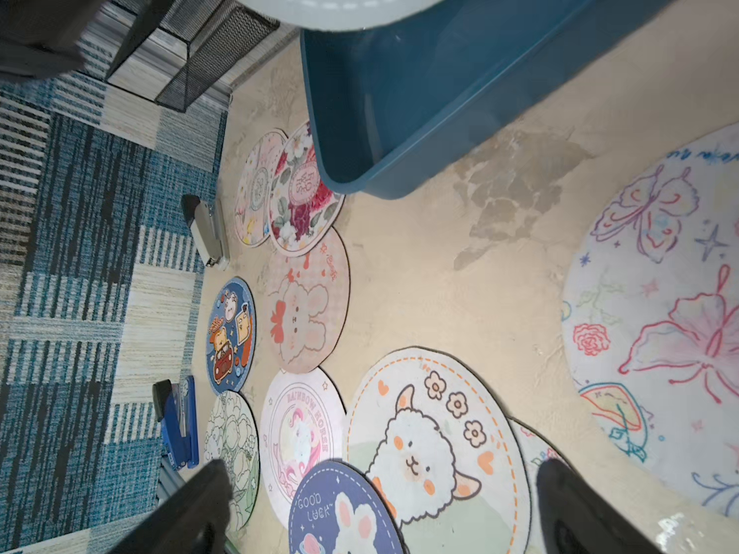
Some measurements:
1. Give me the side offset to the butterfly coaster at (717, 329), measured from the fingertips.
17.0 cm to the right
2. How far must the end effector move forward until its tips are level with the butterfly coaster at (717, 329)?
8.4 cm
